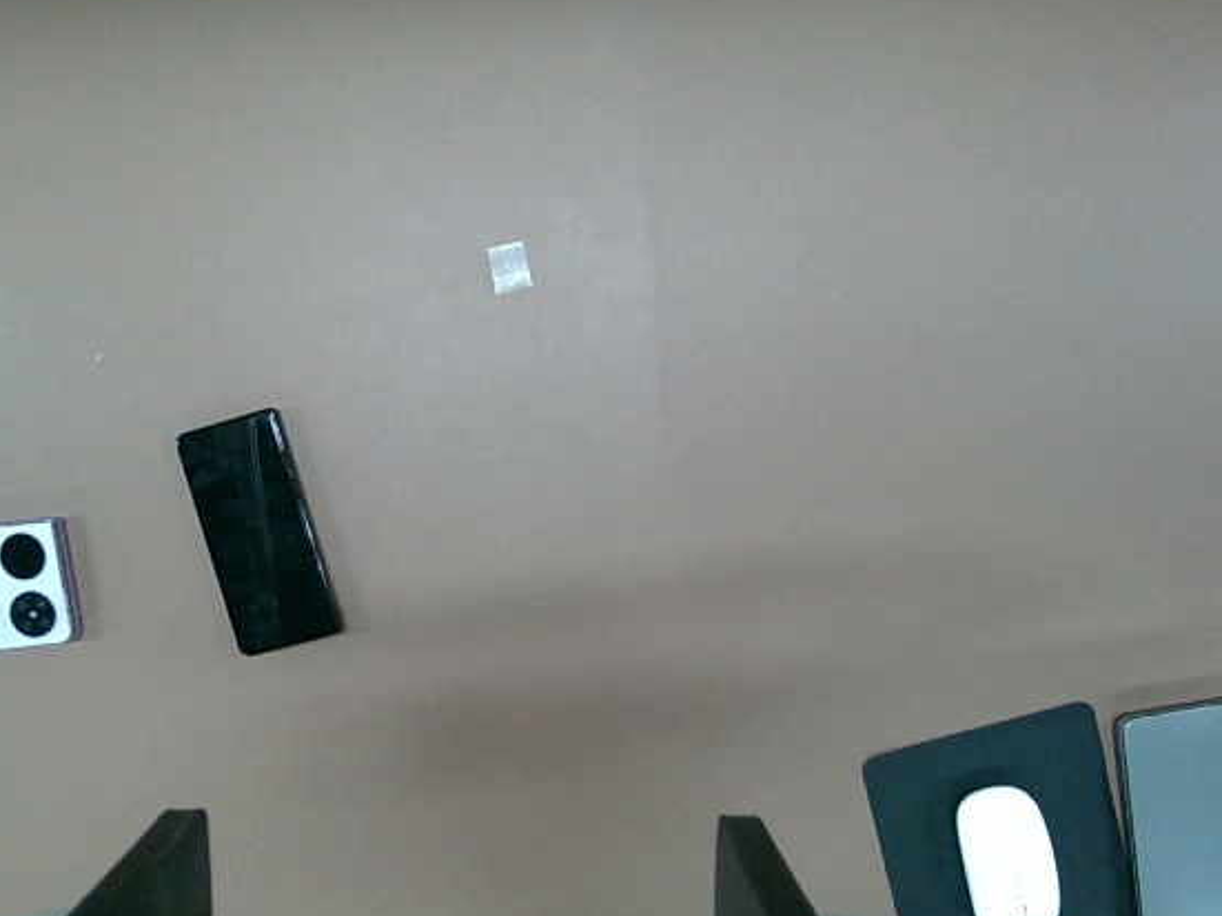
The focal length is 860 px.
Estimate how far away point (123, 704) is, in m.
0.60
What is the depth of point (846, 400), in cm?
56.1
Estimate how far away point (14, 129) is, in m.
0.55
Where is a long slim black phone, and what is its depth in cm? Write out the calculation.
Location: (260, 528)
Edge pixels: (225, 423), (294, 645)
Apparent size = √((294 - 225)² + (645 - 423)²) = 232 px
True size ≈ 15.5 cm
Depth = focal length × true size / apparent size = 860 × 15.5 / 232 = 57.5 cm
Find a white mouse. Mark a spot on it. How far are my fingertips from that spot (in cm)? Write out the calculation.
Where the fingertips would meet: at (465, 833), depth ≈ 16.4 cm
White mouse: at (1007, 861), depth ≈ 57.4 cm
Ahead = object depth - fingertip depth = 57.4 - 16.4 = 41.0 cm
Right of the fingertips ≈ 34.0 cm
Down from the fingertips ≈ 17.6 cm
Straight-line distance = √(ahead² + right² + down²) = √(41.0² + 34.0² + 17.6²) = 56.1 cm
